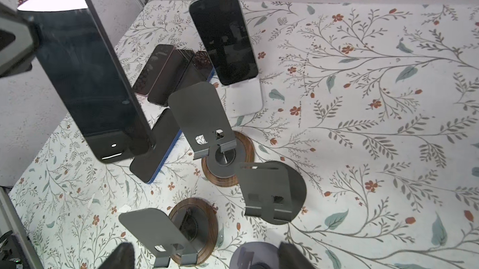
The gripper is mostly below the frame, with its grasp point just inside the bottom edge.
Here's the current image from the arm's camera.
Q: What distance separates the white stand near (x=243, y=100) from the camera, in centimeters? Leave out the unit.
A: 40.9
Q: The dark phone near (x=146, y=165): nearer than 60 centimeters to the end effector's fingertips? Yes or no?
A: yes
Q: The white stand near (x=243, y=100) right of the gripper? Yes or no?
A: yes
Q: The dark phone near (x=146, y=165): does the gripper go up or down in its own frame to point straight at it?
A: down
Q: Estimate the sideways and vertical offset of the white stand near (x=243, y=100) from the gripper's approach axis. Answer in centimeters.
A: 7.1 to the right; 5.4 down
